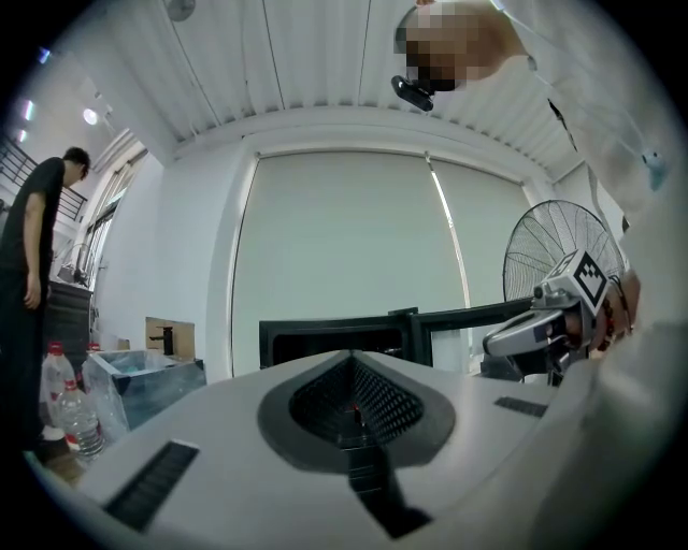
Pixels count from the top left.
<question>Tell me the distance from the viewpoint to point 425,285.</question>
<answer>Approx. 1.071 m</answer>
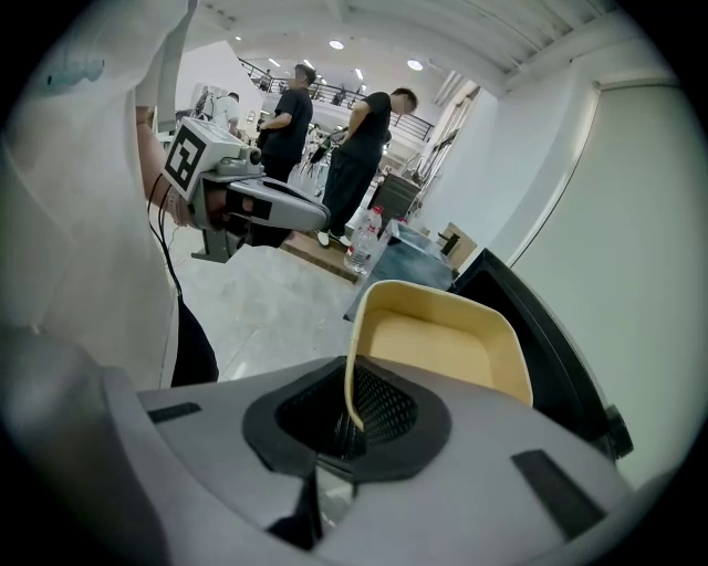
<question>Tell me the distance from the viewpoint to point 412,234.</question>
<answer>Approx. 1.271 m</answer>
